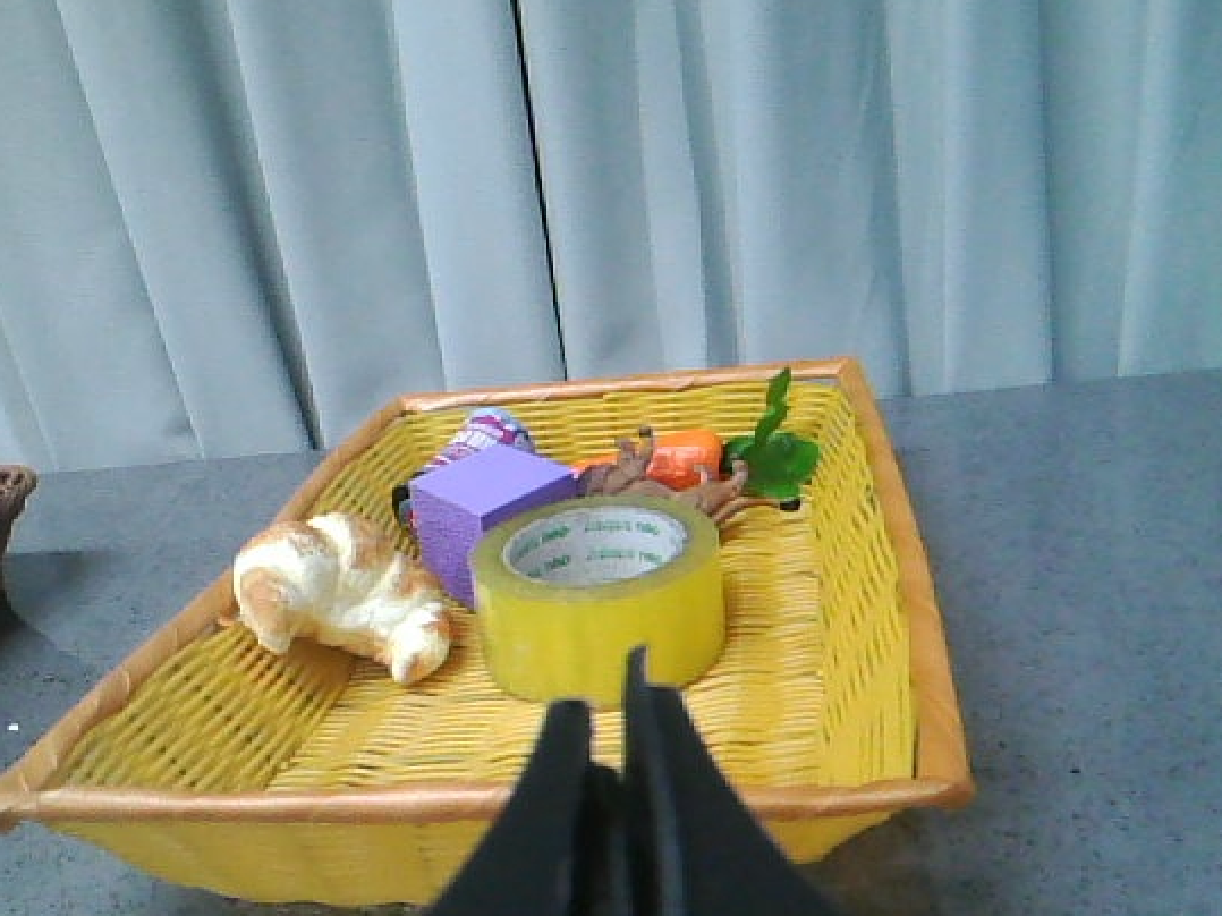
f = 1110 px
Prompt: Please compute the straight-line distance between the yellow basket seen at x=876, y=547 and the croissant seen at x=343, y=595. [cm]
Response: About 22.7 cm.

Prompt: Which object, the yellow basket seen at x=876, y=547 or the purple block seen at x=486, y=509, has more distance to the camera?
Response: It's the purple block.

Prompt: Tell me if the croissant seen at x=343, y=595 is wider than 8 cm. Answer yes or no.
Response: No

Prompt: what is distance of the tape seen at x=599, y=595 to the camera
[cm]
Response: 44.6 cm from the camera.

